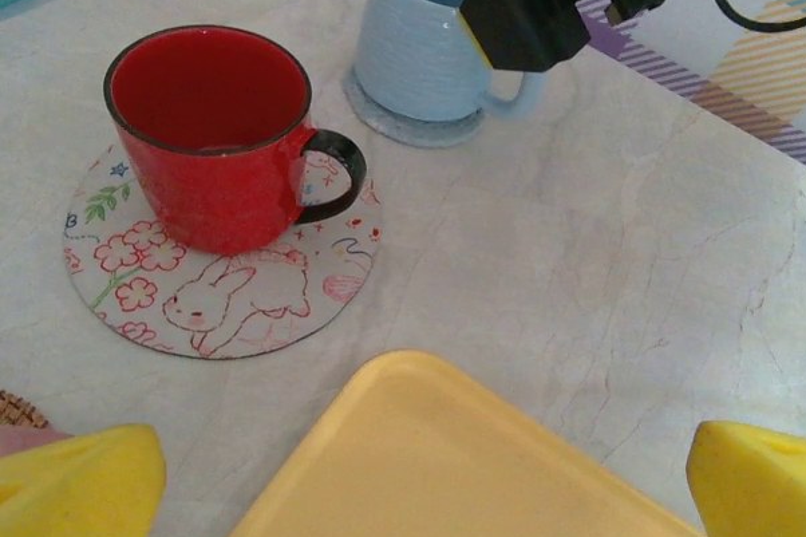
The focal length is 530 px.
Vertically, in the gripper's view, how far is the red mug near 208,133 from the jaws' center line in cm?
Up 0.2cm.
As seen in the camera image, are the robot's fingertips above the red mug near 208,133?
Nope.
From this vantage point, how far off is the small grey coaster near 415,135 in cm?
36.9cm.
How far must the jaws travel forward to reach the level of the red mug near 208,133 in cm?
23.8cm.
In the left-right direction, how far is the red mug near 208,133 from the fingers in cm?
Left 12.4cm.
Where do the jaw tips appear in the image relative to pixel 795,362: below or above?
Below.
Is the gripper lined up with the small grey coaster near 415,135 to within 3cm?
Yep.
